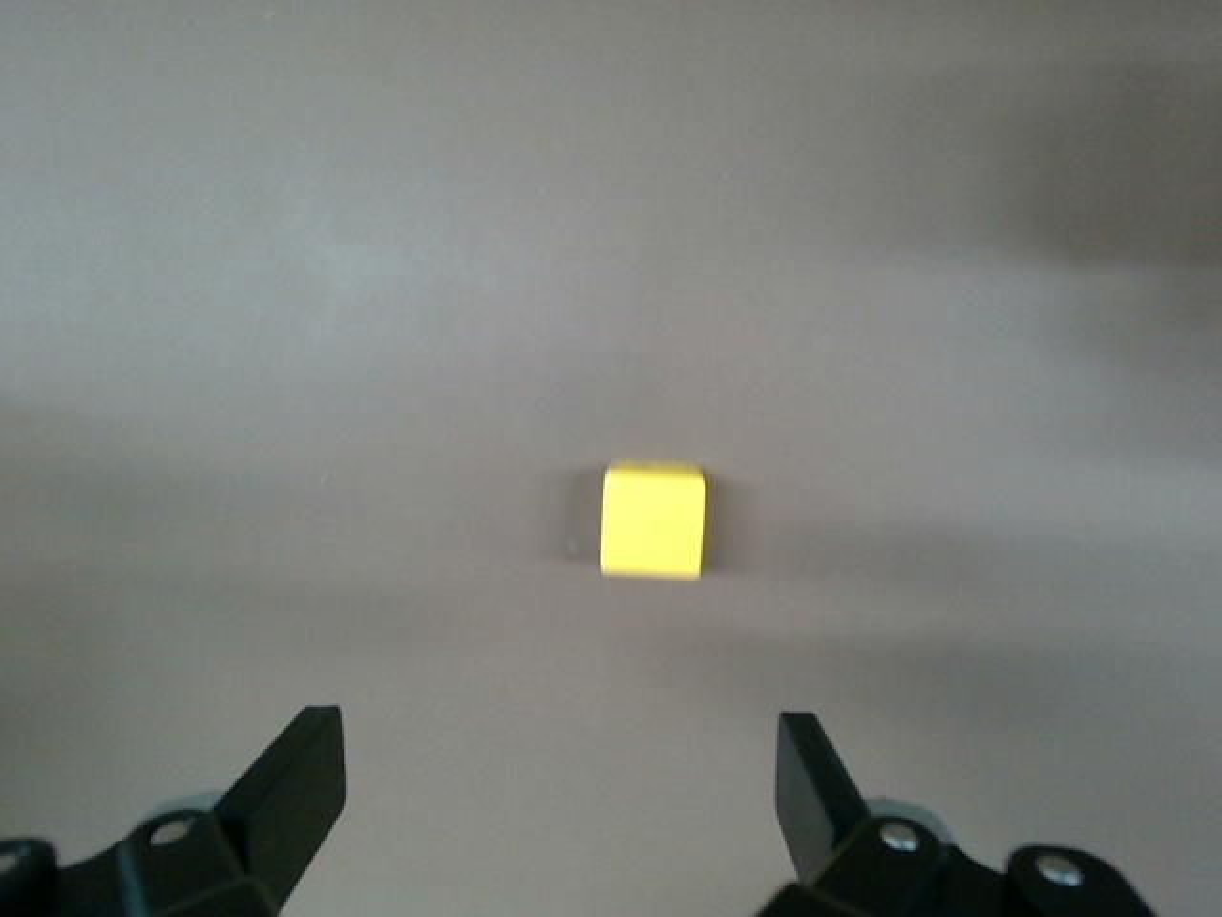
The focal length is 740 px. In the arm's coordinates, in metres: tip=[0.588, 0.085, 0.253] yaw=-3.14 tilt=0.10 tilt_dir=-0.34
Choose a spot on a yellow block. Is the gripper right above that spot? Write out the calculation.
Yellow block: pixel (652, 501)
Going straight down, the gripper lands at: (626, 551)
Gap right in the picture ≈ 0.013 m
Gap up in the picture ≈ 0.024 m
Picture right, in the arm's axes = (cos(yaw), sin(yaw)) = (cos(-3.14), sin(-3.14)) = (-1.000, -0.002)
Picture up, in the arm's axes = (-sin(yaw), cos(yaw)) = (0.002, -1.000)
Move = gap right × picture right + gap up × picture up = 0.013 × (-1.000, -0.002) + 0.024 × (0.002, -1.000) = (-0.013, -0.024) m
Goal = tip + move = (0.588, 0.085) + (-0.013, -0.024) = (0.575, 0.061) m
Distance to move = √((-0.013)² + (-0.024)²) = 0.027 m
Lined up (within 0.02 m)? 0.027 ≥ 0.02, so no
